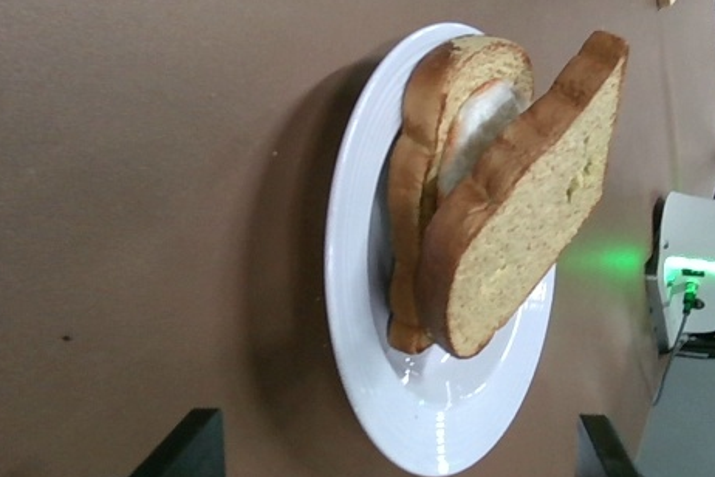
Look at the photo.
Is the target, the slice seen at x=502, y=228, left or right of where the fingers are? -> right
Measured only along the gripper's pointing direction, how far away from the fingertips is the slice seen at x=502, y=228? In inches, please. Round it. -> 3 inches
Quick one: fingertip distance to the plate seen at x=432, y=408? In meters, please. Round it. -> 0.13 meters
